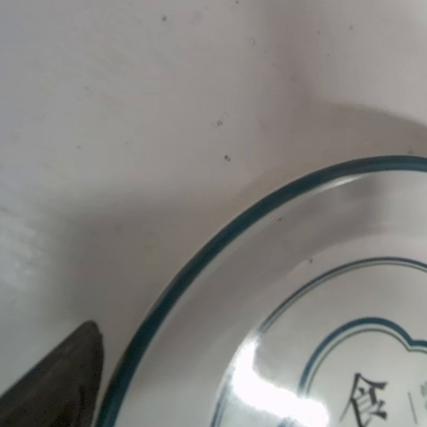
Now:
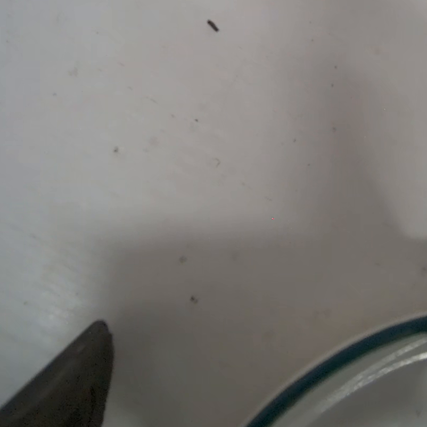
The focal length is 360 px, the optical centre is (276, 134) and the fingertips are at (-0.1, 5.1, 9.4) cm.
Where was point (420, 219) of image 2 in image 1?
[411, 112]
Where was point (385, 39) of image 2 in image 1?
out of view
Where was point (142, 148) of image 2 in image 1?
[187, 21]
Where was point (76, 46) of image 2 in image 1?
out of view
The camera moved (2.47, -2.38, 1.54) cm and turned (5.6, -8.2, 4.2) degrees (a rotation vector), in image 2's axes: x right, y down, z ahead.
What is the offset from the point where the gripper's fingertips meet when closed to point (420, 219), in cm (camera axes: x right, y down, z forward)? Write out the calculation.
Match in image 1: (411, 112)
Lens distortion: small, but non-square pixels can throw off triangulation
Depth by eye ≈ 11.1 cm
Right of the camera = (x - centre x) * depth / focal length = (420 - 276) * 11.1 / 360 = 4.4 cm
Down from the camera = (y - centre y) * depth / focal length = (219 - 134) * 11.1 / 360 = 2.6 cm
From the fingertips = (right, down, depth) - fingertips = (4.4, 2.6, 11.1) - (-0.1, 5.1, 9.4) = (4.5, -2.5, 1.7) cm
Would the fingertips close on that exact spot? no
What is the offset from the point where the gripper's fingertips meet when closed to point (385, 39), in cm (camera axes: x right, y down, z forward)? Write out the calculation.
Match in image 1: out of view, so can't triangulate
Depth by eye ≈ 11.4 cm
Right of the camera ≈ 3.5 cm
Down from the camera ≈ -2.8 cm
From the fingertips = (right, down, depth) - fingertips = (3.5, -2.8, 11.4) - (-0.1, 5.1, 9.4) = (3.6, -7.9, 2.0) cm
Would the fingertips close on that exact spot? no
